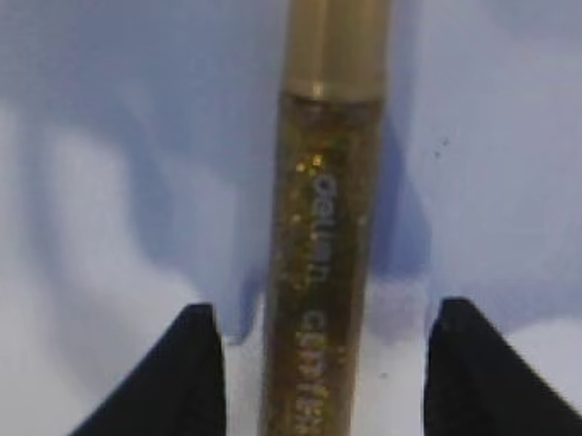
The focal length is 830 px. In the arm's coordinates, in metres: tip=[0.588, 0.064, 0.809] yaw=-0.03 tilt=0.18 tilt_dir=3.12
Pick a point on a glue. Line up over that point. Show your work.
Glue: pixel (327, 201)
Going straight down, the gripper lands at: (319, 325)
Offset right in the image ≈ 0.001 m
Offset up in the image ≈ 0.021 m
Image right, in the arm's axes = (cos(yaw), sin(yaw)) = (cos(-0.03), sin(-0.03)) = (1.000, -0.030)
Image up, in the arm's axes = (-sin(yaw), cos(yaw)) = (0.030, 1.000)
Move = offset right × image right + offset up × image up = 0.001 × (1.000, -0.030) + 0.021 × (0.030, 1.000) = (0.002, 0.021) m
Goal = tip + move = (0.588, 0.064) + (0.002, 0.021) = (0.590, 0.085) m
Length of the move = √(0.002² + 0.021²) = 0.021 m
Already lined up (within 0.02 m)? 0.021 ≥ 0.02, so no
